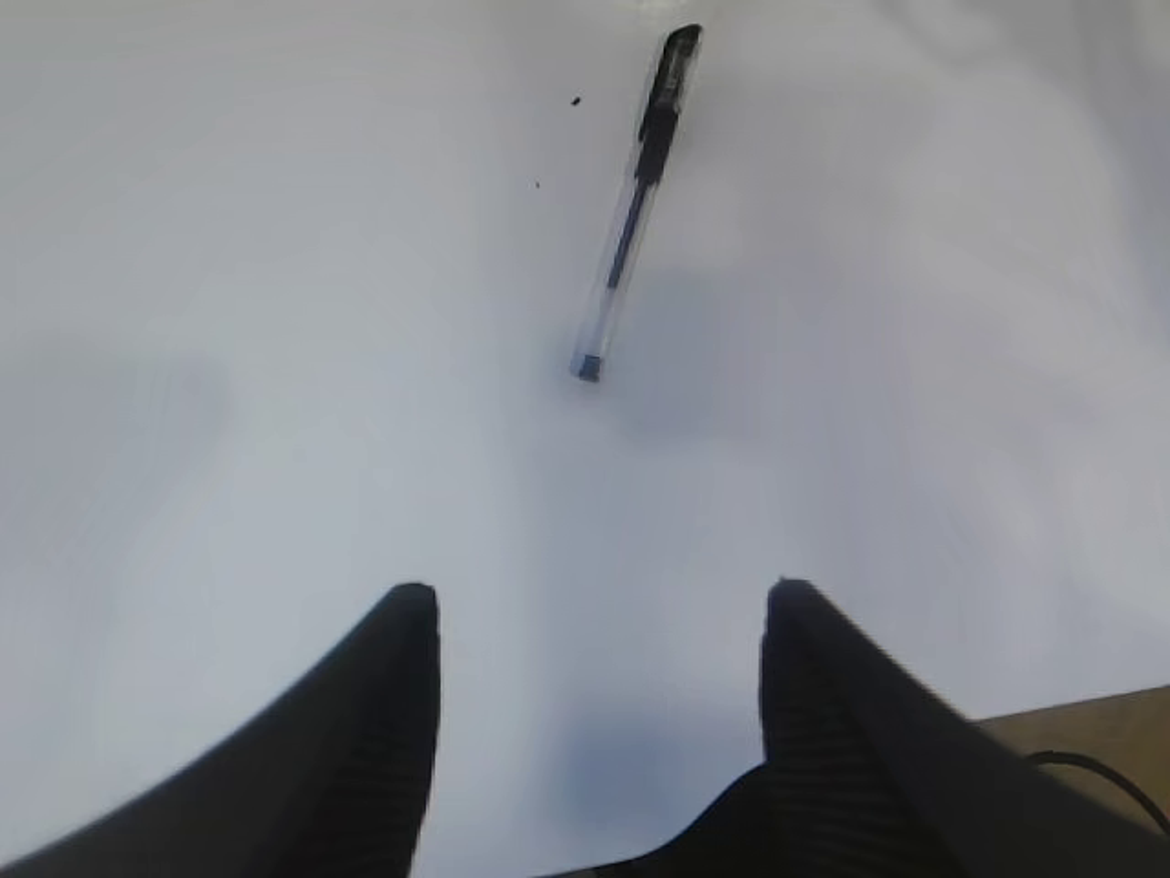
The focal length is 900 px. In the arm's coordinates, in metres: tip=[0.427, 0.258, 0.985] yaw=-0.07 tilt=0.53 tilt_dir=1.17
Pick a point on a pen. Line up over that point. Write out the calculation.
Pen: at (664, 105)
Going straight down, the gripper lands at: (483, 571)
Offset right in the picture ~ 0.065 m
Offset up in the picture ~ 0.181 m
Picture right, in the arm's axes = (cos(yaw), sin(yaw)) = (cos(-0.07), sin(-0.07)) = (0.998, -0.070)
Picture up, in the arm's axes = (-sin(yaw), cos(yaw)) = (0.070, 0.998)
Move = offset right * picture right + offset up * picture up = 0.065 * (0.998, -0.070) + 0.181 * (0.070, 0.998) = (0.078, 0.176) m
New position = tip + move = (0.427, 0.258) + (0.078, 0.176) = (0.505, 0.434) m
Distance to move = sqrt(0.078**2 + 0.176**2) = 0.193 m
Already lined up (within 0.02 m)? 0.193 >= 0.02, so no
